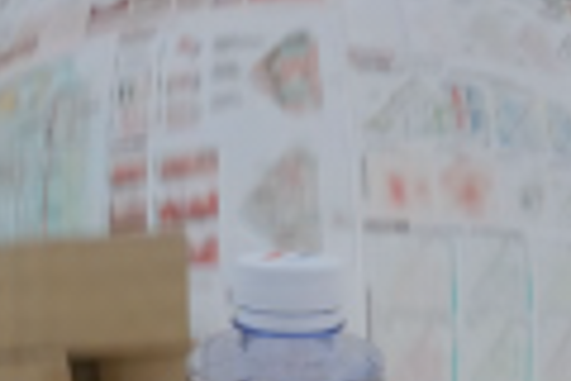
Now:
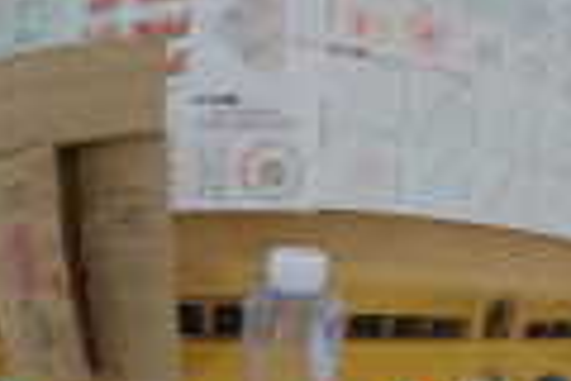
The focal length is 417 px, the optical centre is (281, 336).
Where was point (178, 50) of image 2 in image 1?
[208, 237]
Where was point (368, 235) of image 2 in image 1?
out of view
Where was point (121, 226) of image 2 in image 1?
out of view
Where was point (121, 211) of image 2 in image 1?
out of view
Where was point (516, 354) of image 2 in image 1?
out of view
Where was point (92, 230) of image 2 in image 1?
out of view
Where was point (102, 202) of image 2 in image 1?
out of view
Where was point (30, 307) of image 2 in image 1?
out of view
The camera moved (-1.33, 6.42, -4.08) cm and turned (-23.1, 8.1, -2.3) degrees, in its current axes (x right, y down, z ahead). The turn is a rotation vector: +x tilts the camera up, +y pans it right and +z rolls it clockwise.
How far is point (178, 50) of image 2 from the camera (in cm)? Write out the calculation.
In image 1: (208, 237)
Lens distortion: too large to triangulate
Estimated depth ~ 45.3 cm
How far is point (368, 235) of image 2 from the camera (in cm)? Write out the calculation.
In image 1: out of view, so can't triangulate
Estimated depth ~ 62.2 cm
